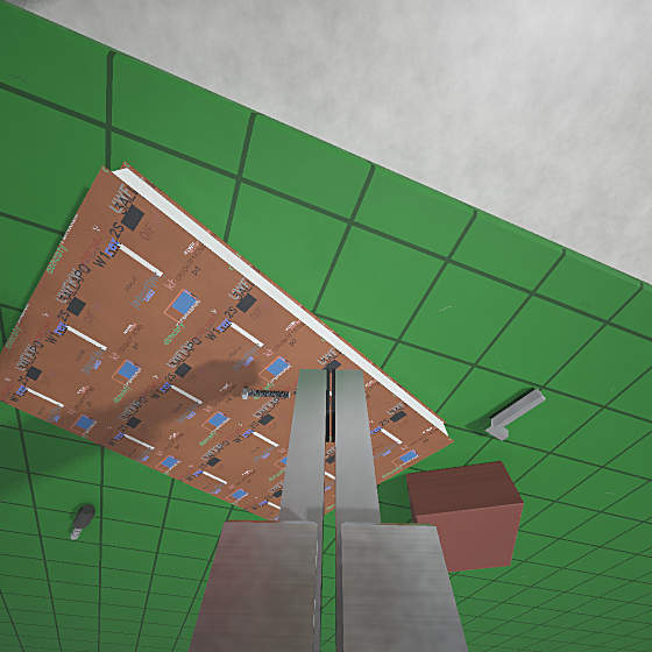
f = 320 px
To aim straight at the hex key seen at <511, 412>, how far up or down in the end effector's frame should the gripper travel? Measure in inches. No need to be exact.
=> 3 inches down
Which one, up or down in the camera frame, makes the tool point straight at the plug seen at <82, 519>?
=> down
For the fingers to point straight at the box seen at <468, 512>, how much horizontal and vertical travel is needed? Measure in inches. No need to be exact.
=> 4 inches to the right, then 6 inches down
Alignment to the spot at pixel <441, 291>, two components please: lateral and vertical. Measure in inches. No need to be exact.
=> 2 inches to the right, then 0 inches up
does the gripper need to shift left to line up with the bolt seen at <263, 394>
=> yes
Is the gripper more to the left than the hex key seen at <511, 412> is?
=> yes
